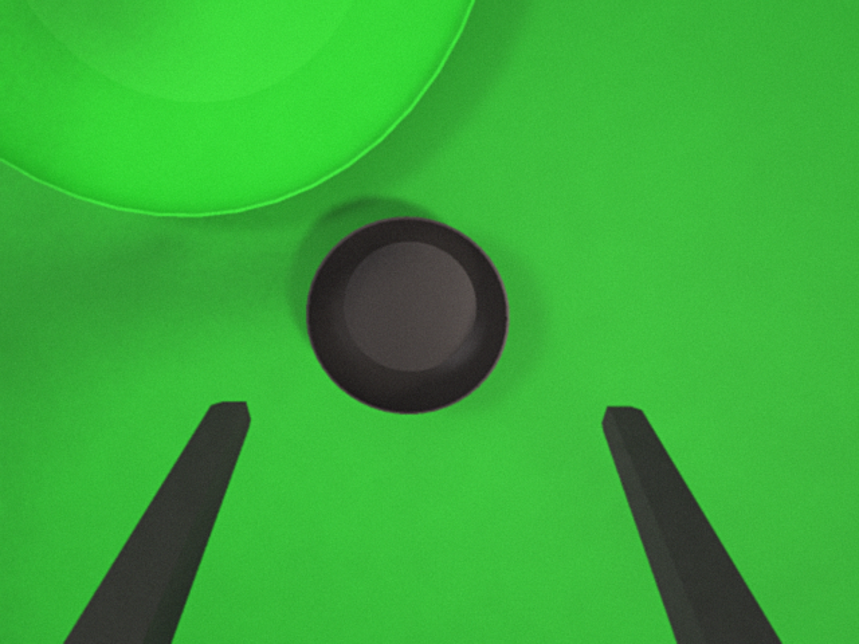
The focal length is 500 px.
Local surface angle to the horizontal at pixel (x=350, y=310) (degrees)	2
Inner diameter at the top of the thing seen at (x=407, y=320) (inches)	3.2
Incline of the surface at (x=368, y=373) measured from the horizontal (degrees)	51
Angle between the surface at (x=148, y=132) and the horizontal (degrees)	21
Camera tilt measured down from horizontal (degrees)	76
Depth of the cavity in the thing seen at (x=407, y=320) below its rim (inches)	0.9
